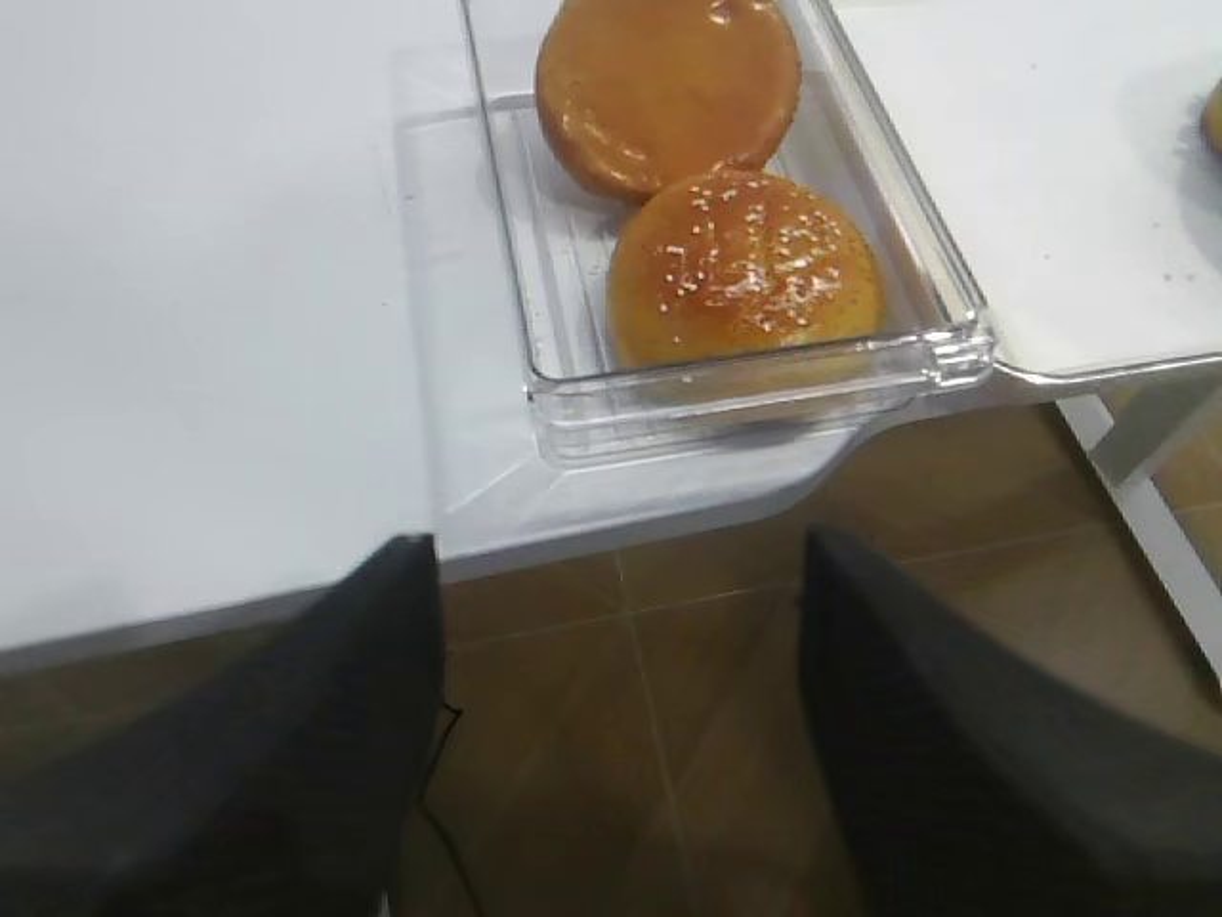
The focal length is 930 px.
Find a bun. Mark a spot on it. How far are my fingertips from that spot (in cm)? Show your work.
Where the fingertips would meet: pixel (621, 630), depth ~ 12.1 cm
Bun: pixel (655, 90), depth ~ 33.0 cm
Forward = object depth - fingertip depth = 33.0 - 12.1 = 20.9 cm
Right of the fingertips ~ 1.4 cm
Down from the fingertips ~ -14.2 cm
Distance = sqrt(forward**2 + right**2 + down**2) = sqrt(20.9**2 + 1.4**2 + (-14.2)**2) = 25.3 cm
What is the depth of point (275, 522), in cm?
28.2
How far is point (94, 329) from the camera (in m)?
0.320
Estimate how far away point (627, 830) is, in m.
1.015
